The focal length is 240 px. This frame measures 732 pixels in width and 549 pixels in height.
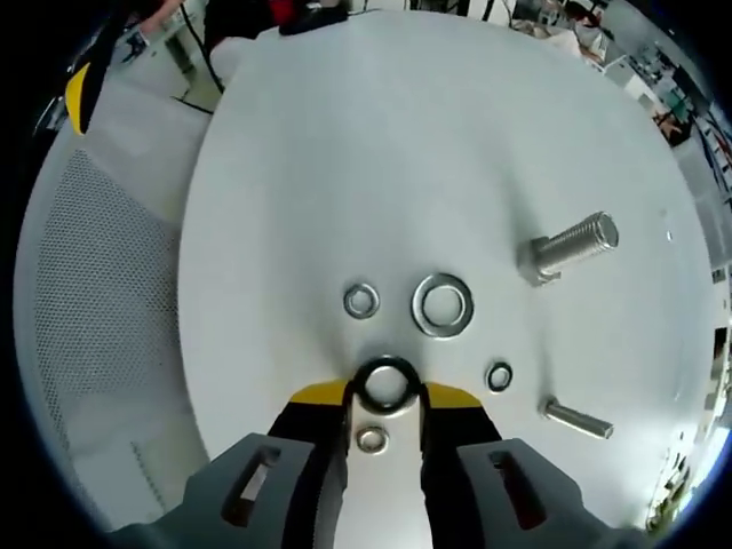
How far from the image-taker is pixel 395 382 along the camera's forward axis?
11.8 centimetres

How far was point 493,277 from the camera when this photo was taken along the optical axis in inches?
5.03

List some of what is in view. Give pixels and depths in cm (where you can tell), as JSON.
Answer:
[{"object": "large washer", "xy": [443, 303], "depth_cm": 12.5}, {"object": "small washer", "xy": [361, 301], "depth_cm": 12.7}, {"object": "large bolt", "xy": [569, 247], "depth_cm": 8.8}, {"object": "small bolt", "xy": [578, 418]}]

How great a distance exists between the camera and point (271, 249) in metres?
0.133

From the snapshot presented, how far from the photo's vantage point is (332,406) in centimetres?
8.0

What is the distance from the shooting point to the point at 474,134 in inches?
5.83

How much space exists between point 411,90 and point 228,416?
0.278 m

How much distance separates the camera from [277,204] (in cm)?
13.9

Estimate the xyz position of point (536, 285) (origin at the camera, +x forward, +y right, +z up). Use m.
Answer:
(0.122, 0.097, -0.004)

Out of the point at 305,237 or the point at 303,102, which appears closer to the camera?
the point at 305,237

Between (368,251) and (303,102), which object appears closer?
(368,251)

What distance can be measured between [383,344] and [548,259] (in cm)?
10.0

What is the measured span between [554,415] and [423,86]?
269 mm

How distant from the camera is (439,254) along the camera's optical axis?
131 mm

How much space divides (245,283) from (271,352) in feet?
0.144

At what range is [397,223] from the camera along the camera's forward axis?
0.134 m

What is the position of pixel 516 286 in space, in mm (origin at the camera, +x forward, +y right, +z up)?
(126, 84, -4)
